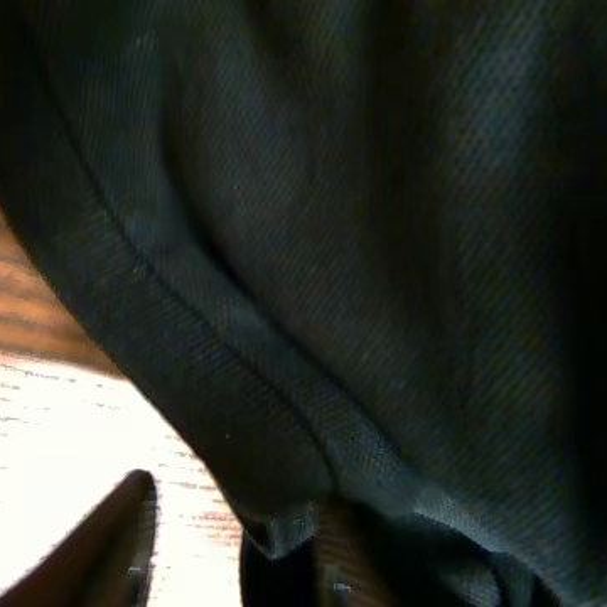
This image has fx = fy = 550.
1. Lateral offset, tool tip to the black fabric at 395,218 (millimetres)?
21 millimetres right
